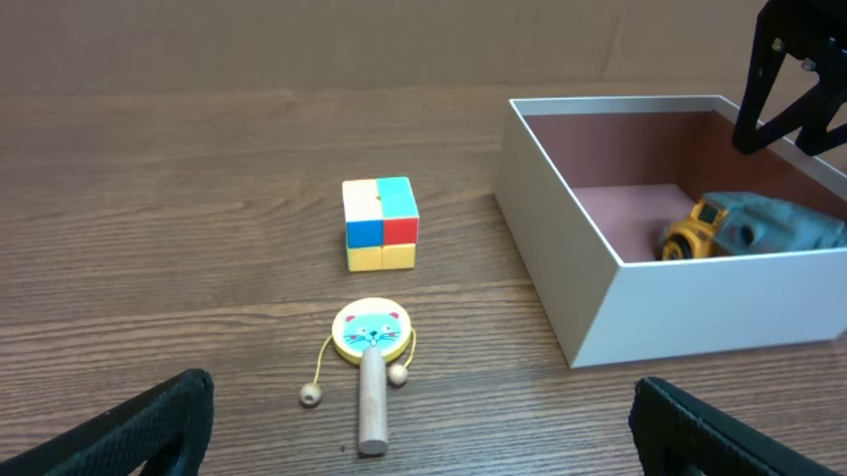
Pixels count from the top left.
depth reading for the cube @ (380, 206) (millimeters): 298
grip width for the cube @ (380, 206) (millimeters): 49
the yellow cat-face rattle @ (372, 336) distance from the toy truck @ (739, 222) (millimeters): 247
